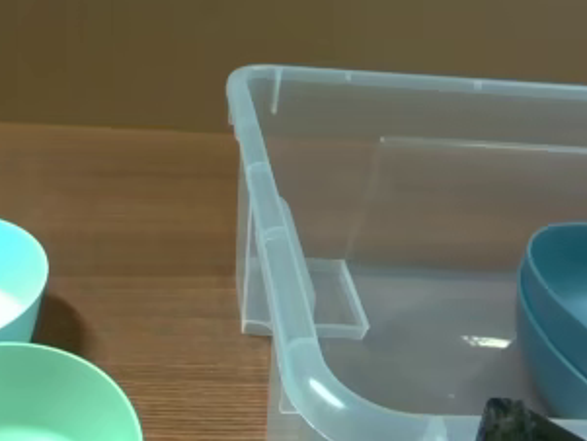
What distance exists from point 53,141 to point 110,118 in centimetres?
6.3

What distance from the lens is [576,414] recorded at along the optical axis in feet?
1.050

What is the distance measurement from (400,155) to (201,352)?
0.172 m

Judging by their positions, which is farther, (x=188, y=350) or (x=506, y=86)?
(x=506, y=86)

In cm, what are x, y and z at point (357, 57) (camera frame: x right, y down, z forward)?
(5.7, -15.0, 60.0)

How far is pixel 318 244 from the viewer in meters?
0.432

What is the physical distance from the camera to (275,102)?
0.375 metres

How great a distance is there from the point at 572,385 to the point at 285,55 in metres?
0.377

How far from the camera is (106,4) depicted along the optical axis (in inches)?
21.06

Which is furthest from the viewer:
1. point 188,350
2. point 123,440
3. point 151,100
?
point 151,100

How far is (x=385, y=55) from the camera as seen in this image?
0.605 meters

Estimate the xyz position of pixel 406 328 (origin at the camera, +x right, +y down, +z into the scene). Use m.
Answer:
(0.065, 0.064, 0.398)

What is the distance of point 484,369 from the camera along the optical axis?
379 mm

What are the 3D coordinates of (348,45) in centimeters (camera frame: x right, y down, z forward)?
(4.7, -16.0, 59.3)

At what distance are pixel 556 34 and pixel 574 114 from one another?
0.245 m

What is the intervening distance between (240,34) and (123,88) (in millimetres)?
120

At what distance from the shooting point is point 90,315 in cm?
36.2

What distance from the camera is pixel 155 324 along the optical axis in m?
0.364

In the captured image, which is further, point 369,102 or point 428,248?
point 428,248

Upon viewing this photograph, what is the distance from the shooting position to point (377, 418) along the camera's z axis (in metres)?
0.153

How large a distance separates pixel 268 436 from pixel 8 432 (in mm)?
118

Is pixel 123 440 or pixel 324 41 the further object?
pixel 324 41

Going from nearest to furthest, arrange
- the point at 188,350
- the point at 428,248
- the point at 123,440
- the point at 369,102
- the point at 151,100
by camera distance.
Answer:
the point at 123,440
the point at 188,350
the point at 369,102
the point at 428,248
the point at 151,100
